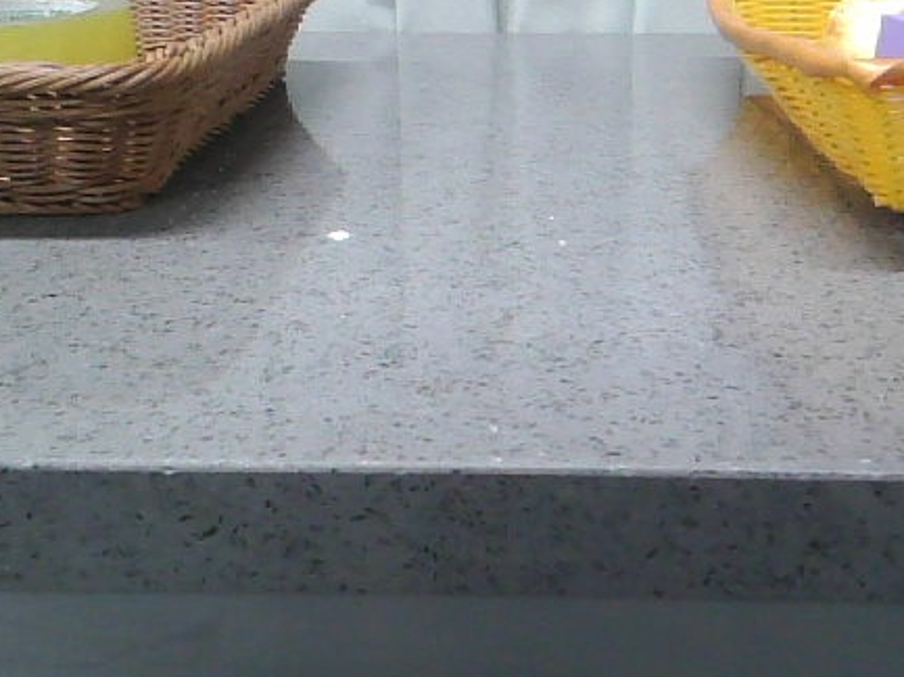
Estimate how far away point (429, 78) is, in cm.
84.7
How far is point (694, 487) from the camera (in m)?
0.25
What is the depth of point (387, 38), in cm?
84.1
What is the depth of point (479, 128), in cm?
86.1
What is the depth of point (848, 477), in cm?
25.1
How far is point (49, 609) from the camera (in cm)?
29.2
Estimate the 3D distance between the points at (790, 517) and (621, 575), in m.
0.04
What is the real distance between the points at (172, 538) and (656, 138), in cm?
66.4
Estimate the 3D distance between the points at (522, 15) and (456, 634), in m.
0.65
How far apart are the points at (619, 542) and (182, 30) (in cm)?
53.8
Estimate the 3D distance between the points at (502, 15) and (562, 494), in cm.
65.7
